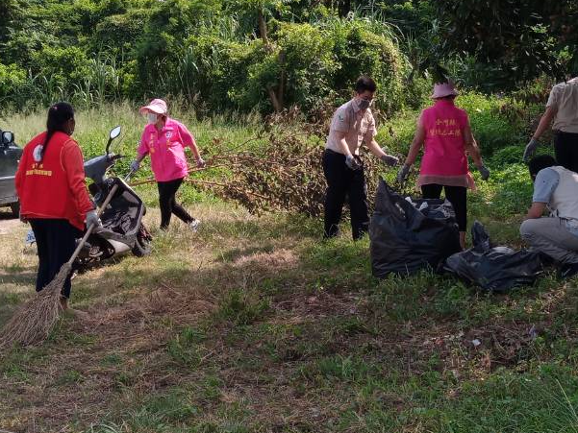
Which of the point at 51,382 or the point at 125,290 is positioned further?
the point at 125,290

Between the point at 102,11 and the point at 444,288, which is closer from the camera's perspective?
the point at 444,288

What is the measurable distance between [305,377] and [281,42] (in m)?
14.3

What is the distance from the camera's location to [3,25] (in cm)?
2664

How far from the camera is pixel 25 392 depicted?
601cm

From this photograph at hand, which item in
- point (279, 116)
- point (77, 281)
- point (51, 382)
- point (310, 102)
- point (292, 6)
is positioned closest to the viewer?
point (51, 382)

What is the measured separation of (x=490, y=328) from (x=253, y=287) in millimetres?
2285

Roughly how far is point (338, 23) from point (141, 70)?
511cm

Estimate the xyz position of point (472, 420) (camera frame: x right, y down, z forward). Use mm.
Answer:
(939, 1047, 5049)

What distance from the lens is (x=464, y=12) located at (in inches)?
325

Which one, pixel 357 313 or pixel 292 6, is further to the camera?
pixel 292 6

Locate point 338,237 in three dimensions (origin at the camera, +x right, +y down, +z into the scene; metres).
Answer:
(0.51, 0.22, 10.22)

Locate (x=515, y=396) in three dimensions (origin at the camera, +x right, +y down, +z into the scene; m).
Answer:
(1.24, 0.98, 5.39)

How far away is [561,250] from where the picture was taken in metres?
7.76

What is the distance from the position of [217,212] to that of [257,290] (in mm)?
4494

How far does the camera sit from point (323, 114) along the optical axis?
14.6 meters

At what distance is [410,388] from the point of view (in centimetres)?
566

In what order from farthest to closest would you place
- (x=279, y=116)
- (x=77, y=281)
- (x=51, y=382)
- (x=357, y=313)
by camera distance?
(x=279, y=116)
(x=77, y=281)
(x=357, y=313)
(x=51, y=382)

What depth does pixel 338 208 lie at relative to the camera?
33.1 ft

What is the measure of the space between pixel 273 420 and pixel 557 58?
530cm

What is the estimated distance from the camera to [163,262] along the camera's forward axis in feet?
31.3

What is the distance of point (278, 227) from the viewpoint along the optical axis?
1105 centimetres

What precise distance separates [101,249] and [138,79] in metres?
14.2
